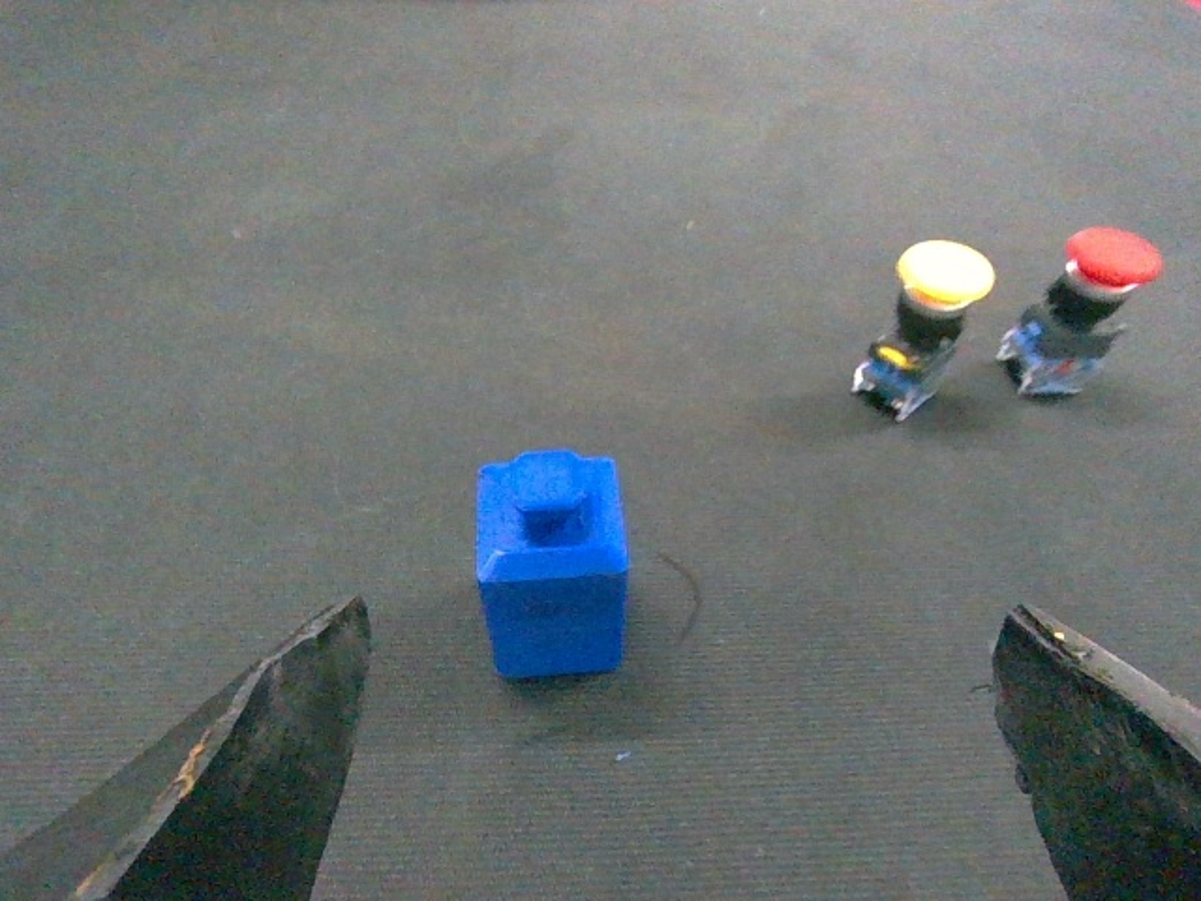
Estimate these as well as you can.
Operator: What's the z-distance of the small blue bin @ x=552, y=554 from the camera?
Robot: 22.4 centimeters
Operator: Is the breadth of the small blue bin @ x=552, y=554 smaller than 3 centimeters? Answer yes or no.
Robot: no
